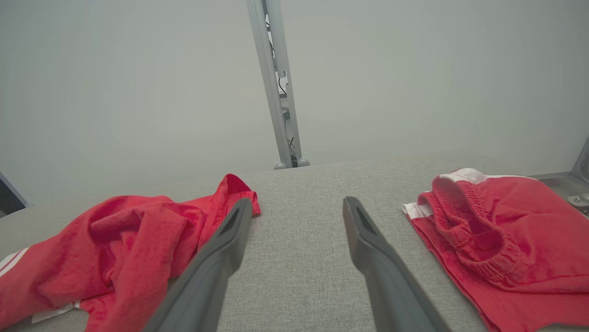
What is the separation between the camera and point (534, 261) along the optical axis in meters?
0.17

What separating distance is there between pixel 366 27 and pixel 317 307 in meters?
0.63

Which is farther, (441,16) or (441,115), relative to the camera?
(441,115)

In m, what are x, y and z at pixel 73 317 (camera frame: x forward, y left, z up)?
(0.213, 0.216, -0.131)

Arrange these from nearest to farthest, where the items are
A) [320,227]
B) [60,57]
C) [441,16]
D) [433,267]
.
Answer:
[433,267] < [320,227] < [441,16] < [60,57]

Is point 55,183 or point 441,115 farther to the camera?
point 55,183

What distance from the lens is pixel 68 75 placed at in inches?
23.55

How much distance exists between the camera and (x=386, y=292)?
65mm

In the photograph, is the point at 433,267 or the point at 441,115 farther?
the point at 441,115

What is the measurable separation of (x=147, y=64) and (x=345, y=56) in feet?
1.71

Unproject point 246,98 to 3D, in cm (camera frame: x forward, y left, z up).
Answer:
(64.0, 13.2, 24.0)

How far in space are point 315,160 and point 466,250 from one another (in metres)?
0.58

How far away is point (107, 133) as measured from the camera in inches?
27.00

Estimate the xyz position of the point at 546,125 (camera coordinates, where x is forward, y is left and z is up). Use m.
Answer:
(0.660, -0.785, 0.181)

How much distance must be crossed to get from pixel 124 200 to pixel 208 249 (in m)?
0.26

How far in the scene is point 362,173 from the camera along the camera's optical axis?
14.90 inches

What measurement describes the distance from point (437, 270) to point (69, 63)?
0.92m

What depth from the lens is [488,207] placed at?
217mm

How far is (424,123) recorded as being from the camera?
0.67m

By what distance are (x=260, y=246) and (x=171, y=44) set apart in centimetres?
59.2

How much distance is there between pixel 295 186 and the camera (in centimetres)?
36.8

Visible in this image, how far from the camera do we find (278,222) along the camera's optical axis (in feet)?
0.94

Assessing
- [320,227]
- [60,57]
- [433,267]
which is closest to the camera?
[433,267]
